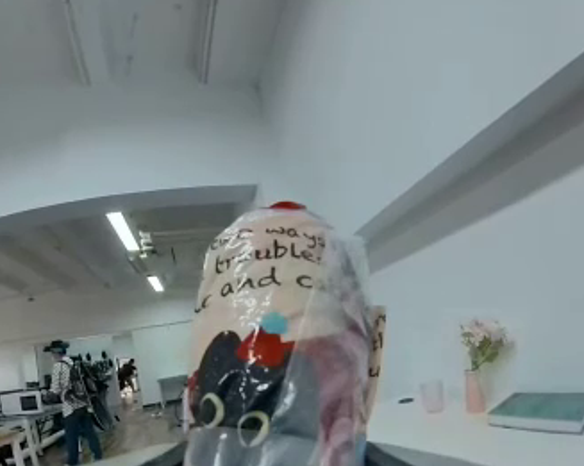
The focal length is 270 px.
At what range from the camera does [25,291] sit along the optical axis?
158.29 inches

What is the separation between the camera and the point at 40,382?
12.867 feet

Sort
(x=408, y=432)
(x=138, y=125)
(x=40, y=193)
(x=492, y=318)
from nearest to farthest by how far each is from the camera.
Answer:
(x=408, y=432) < (x=492, y=318) < (x=40, y=193) < (x=138, y=125)

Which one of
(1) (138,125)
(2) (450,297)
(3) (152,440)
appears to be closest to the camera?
(2) (450,297)

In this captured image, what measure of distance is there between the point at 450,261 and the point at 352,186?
0.493 m

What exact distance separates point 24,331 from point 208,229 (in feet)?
15.073

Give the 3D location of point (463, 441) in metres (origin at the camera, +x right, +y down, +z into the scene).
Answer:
(0.435, 0.466, 0.460)

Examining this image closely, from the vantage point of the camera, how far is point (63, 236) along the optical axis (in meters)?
3.504

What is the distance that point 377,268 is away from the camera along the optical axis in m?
1.243

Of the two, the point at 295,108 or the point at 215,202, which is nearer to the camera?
the point at 295,108

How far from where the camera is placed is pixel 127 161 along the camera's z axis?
1601 millimetres

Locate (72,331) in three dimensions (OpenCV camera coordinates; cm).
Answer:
(-439.2, 168.8, 410.2)

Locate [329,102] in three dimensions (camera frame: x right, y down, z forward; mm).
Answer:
(178, -621, 1291)

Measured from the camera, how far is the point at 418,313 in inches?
39.07

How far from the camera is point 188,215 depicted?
11.960 feet

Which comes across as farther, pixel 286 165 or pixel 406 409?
pixel 286 165

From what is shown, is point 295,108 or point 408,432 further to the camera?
point 295,108

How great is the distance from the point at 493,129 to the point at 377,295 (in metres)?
0.846

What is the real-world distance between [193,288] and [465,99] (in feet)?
17.943

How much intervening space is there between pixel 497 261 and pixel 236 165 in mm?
1584

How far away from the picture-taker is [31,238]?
10.537 ft

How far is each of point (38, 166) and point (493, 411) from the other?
8.326 ft

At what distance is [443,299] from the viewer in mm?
886
